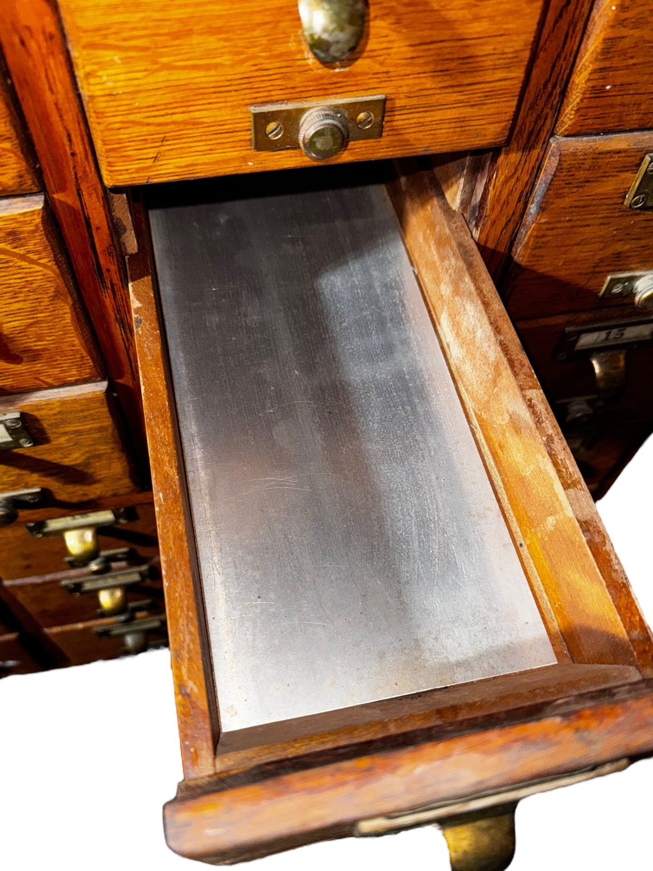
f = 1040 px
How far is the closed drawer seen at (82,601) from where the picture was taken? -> ~0.79 m
